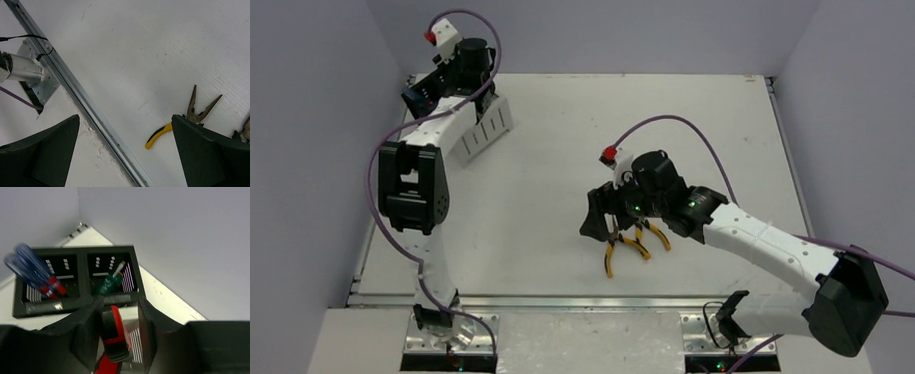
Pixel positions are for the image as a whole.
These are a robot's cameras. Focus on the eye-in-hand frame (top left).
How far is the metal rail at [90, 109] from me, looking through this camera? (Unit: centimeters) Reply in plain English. About 36.3 centimeters.
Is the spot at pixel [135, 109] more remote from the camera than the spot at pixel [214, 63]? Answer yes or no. Yes
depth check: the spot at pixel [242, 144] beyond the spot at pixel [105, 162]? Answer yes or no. No
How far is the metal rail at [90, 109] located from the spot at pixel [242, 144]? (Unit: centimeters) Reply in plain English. Best guess: 32.3 centimeters.
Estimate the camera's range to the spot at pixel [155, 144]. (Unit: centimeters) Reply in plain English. That's 29.6 centimeters.
